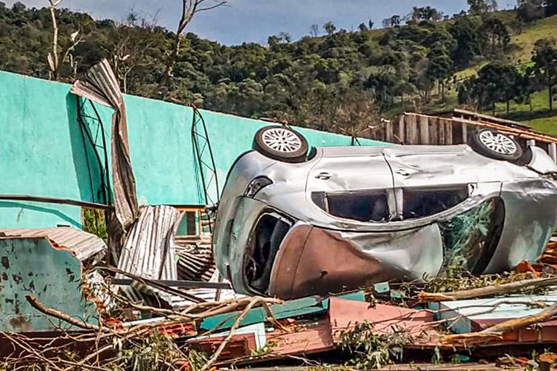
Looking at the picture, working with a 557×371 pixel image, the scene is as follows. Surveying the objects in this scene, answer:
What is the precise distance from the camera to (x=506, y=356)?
5.64 m

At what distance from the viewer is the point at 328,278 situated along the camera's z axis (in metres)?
8.00

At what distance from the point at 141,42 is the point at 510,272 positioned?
2392 cm

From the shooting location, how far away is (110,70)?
12.6 metres

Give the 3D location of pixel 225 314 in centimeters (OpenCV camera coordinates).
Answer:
(-46, 113, 632)

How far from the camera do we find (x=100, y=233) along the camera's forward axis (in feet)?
40.2

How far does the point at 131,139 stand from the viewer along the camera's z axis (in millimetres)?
13502

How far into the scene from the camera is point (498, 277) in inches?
320

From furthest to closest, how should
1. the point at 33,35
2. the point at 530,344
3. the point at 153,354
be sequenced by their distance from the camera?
the point at 33,35 → the point at 530,344 → the point at 153,354

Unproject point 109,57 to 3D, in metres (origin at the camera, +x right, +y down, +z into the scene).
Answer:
(-6.15, -4.65, 26.40)

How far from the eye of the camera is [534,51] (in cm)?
6278

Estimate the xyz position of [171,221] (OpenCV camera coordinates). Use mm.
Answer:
(-1756, 593, 11826)

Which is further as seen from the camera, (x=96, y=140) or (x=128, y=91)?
(x=128, y=91)

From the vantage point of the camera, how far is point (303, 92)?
45.5 m

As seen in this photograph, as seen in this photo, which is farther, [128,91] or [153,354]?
[128,91]

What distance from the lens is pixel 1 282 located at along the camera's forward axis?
240 inches

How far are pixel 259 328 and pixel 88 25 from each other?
29191 millimetres

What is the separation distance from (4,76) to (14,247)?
18.3 ft

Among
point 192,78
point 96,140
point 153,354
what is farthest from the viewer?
point 192,78

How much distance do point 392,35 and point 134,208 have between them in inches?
2673

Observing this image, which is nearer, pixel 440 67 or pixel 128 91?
pixel 128 91

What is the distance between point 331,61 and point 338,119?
24.0 metres

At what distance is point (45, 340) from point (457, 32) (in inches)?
2798
